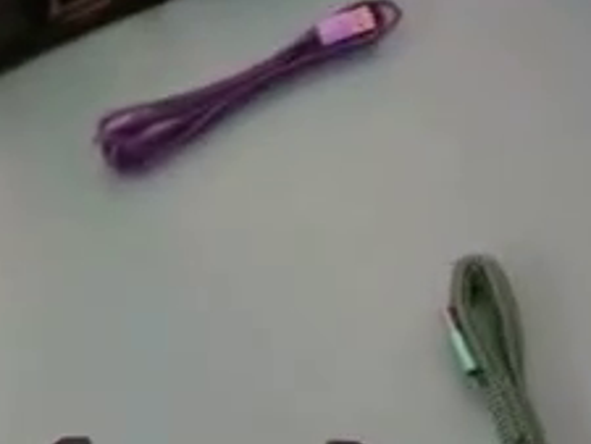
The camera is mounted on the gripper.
**Question:** From this vantage point, how far off is the surface at <95, 313>?
**Answer:** 395 millimeters

**Question:** Roughly how far is the surface at <130, 24> from the surface at <353, 22> in the actual scene?
**Answer:** 150 millimeters

**Question:** Is the camera more than 200 millimeters away from the surface at <130, 24>? Answer yes or no.
**Answer:** Yes

